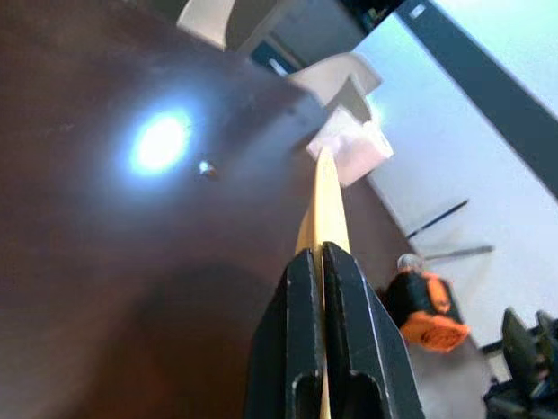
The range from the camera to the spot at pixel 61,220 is 8 in.
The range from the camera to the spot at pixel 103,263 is 9 in.
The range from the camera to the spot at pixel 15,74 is 10 in.
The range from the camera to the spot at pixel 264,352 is 3 in.
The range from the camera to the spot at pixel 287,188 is 18 in.
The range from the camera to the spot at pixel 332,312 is 3 in.
